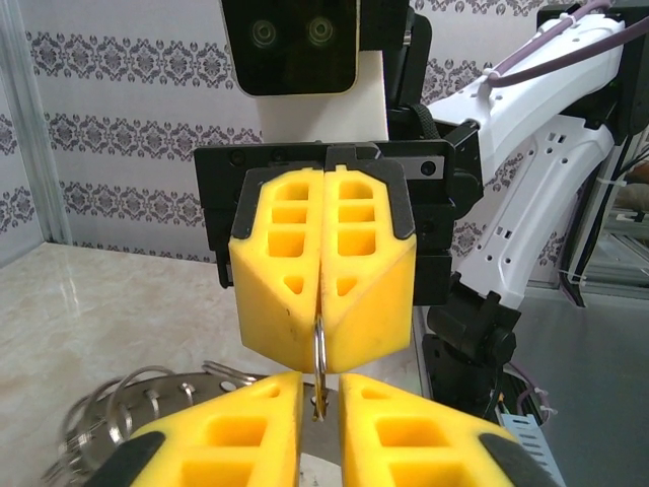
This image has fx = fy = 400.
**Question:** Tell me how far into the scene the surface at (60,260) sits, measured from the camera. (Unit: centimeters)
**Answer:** 72.1

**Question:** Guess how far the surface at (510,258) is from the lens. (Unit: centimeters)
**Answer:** 40.1

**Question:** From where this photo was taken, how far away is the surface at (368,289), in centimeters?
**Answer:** 9.3

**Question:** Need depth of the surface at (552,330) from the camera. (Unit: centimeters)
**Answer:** 61.9

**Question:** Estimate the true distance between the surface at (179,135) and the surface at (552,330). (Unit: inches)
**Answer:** 28.0

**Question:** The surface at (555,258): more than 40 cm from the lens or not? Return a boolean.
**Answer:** true

